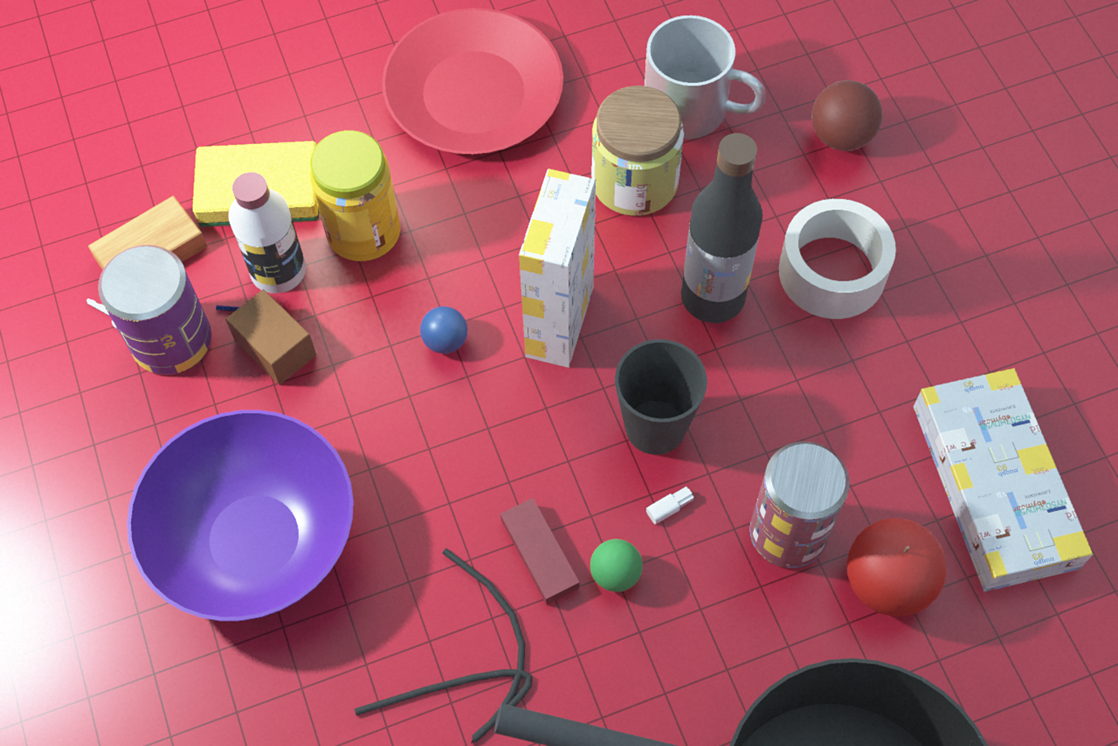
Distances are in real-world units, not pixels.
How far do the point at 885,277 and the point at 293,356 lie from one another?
1.747ft

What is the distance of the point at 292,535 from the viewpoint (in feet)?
4.182

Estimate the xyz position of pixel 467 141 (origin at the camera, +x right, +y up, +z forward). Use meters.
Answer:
(-0.088, 0.224, 1.447)

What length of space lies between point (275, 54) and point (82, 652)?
2.057 ft

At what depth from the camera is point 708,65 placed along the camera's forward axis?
1.471 metres

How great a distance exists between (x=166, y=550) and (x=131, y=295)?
21.6 centimetres

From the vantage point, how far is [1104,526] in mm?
1276

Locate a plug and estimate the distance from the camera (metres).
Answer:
(669, 505), 1.276 metres

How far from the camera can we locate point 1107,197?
1425 millimetres

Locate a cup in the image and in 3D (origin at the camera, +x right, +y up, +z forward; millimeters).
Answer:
[659, 393], at (89, -18, 1318)

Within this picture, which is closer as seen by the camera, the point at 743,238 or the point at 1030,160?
the point at 743,238

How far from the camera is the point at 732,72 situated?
55.31 inches

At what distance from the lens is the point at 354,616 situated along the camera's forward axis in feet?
4.088

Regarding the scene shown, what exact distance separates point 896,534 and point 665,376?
0.784ft

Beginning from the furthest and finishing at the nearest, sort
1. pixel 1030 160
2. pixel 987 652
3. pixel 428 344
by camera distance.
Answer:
1. pixel 1030 160
2. pixel 428 344
3. pixel 987 652

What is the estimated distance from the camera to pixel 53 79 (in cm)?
149.9

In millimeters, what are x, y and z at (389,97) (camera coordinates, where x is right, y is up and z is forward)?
(-166, 269, 1458)

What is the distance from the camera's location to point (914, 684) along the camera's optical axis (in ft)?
3.655

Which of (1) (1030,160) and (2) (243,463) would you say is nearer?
(2) (243,463)
